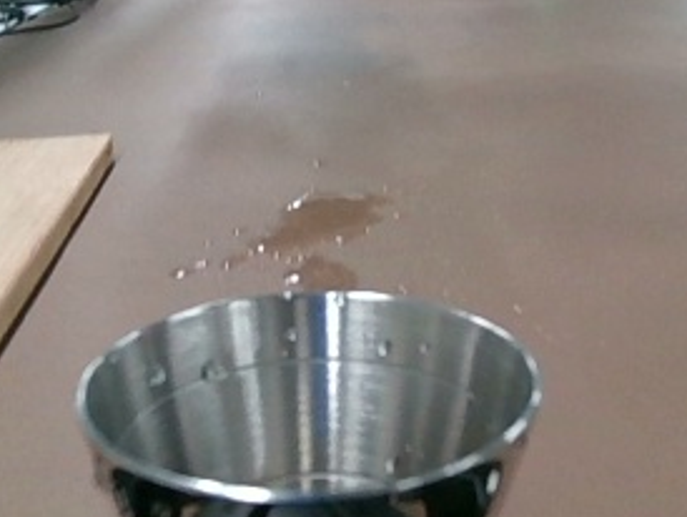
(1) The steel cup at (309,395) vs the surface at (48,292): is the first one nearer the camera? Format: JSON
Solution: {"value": true}
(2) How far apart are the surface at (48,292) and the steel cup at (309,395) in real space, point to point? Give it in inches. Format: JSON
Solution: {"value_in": 14.7}
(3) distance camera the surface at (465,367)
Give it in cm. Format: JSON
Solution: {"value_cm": 12.5}
